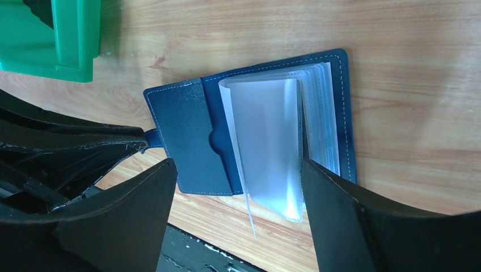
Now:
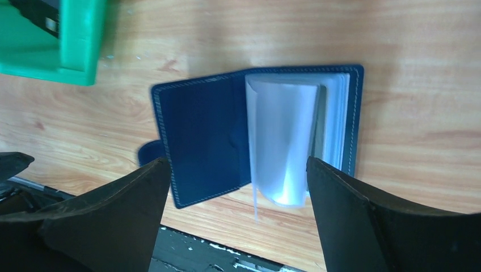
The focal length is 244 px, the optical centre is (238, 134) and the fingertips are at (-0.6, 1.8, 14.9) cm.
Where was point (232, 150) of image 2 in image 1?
[218, 156]
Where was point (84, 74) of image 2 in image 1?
[79, 71]
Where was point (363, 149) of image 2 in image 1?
[362, 164]
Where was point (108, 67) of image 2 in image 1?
[108, 63]
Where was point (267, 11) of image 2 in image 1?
[249, 5]
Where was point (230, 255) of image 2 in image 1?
[223, 258]
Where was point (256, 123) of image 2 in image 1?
[235, 126]
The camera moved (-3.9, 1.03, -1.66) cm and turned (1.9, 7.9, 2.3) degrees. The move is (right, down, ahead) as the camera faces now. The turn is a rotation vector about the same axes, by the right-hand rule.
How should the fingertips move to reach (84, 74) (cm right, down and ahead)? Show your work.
Match in image 1: (79, 71)
Lens distortion: small
Without the rotation = (79, 71) rotated by (-1.9, -7.9, -2.3) degrees = (25, 81)
Shift in x = 25 − 84 = -59 px
Pixels from centre = 25 − 238 = -213 px
Depth = (focal length × move right − pixels from centre × move ahead) ÷ shift = (244 × (-3.9) − (-213) × (-1.66)) ÷ (-59) = (-951.6 − 353.58) ÷ (-59) = -1305.18 ÷ (-59) = 22.1 cm
Right of the camera ≈ -14.1 cm
Down from the camera ≈ -5.5 cm
From the fingertips = (right, down, depth) − fingertips = (-14.1, -5.5, 22.1) − (-0.6, 1.8, 14.9) = (-13.5, -7.3, 7.2) cm
Would the fingertips close on that exact spot? no
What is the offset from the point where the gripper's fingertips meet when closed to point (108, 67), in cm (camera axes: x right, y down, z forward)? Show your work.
Match in image 1: (108, 63)
Lens distortion: small
Without the rotation = (108, 63) rotated by (-1.9, -7.9, -2.3) degrees = (60, 72)
Shift in x = 60 − 108 = -48 px
Pixels from centre = 60 − 238 = -178 px
Depth = (focal length × move right − pixels from centre × move ahead) ÷ shift = (244 × (-3.9) − (-178) × (-1.66)) ÷ (-48) = (-951.6 − 295.48) ÷ (-48) = -1247.08 ÷ (-48) = 26.0 cm
Right of the camera ≈ -13.9 cm
Down from the camera ≈ -7.3 cm
From the fingertips = (right, down, depth) − fingertips = (-13.9, -7.3, 26.0) − (-0.6, 1.8, 14.9) = (-13.3, -9.1, 11.1) cm
Would the fingertips close on that exact spot? no
